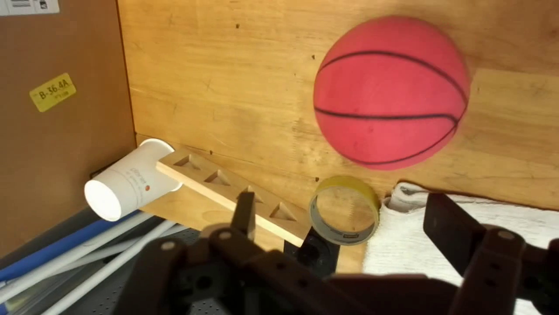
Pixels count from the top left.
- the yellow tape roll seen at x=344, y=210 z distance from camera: 39.3 centimetres
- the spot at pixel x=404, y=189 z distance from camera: 34.7 centimetres
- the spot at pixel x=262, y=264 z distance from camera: 9.2 centimetres
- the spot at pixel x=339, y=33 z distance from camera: 31.5 centimetres
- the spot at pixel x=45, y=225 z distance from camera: 38.8 centimetres
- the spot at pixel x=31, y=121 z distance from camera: 34.3 centimetres
